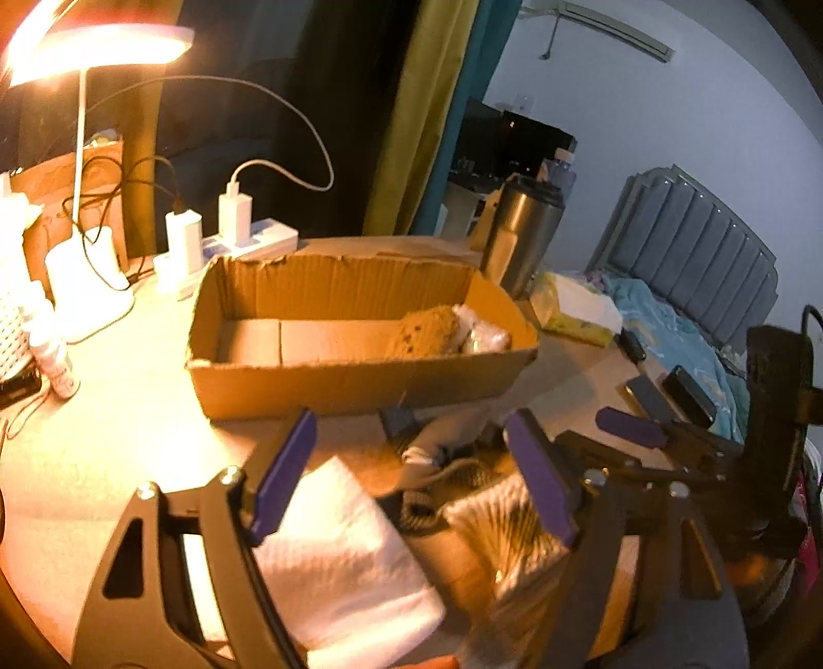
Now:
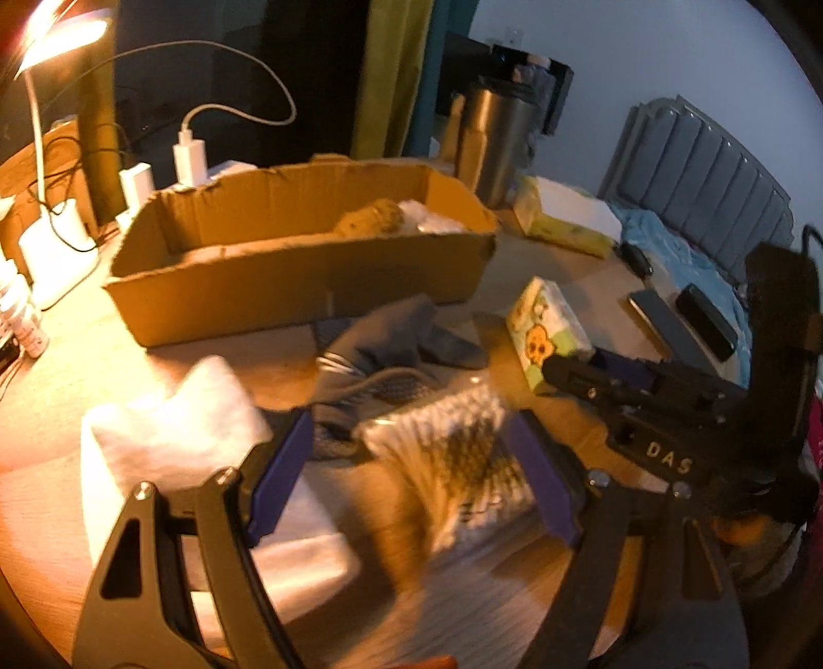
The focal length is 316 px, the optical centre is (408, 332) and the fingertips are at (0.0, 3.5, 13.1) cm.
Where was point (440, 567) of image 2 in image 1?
[502, 603]
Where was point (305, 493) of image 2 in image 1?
[413, 559]
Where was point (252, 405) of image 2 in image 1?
[370, 498]
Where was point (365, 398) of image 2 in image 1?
[441, 483]
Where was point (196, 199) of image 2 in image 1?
[259, 272]
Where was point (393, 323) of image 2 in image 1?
[462, 425]
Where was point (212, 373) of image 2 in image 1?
[337, 472]
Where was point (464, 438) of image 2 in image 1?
[520, 511]
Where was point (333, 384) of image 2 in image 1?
[421, 474]
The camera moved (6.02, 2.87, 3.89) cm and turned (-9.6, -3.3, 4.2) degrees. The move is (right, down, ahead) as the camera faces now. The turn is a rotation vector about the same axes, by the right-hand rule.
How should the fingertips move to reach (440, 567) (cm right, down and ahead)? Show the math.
Match in image 1: (502, 603)
Lens distortion: too large to triangulate
Depth by eye ≈ 11.2 cm
Right of the camera ≈ 1.4 cm
Down from the camera ≈ 10.5 cm
Offset = (right, down, depth) - fingertips = (1.4, 10.5, 11.2) - (0.0, 3.5, 13.1) = (1.4, 7.0, -1.9) cm
Is that point where the fingertips would close? no
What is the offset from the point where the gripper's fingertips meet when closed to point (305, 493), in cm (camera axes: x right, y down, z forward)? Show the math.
Match in image 1: (413, 559)
Lens distortion: too large to triangulate
Depth by eye ≈ 11.2 cm
Right of the camera ≈ -4.2 cm
Down from the camera ≈ 6.6 cm
Offset = (right, down, depth) - fingertips = (-4.2, 6.6, 11.2) - (0.0, 3.5, 13.1) = (-4.2, 3.1, -1.9) cm
Is that point where the fingertips would close? no
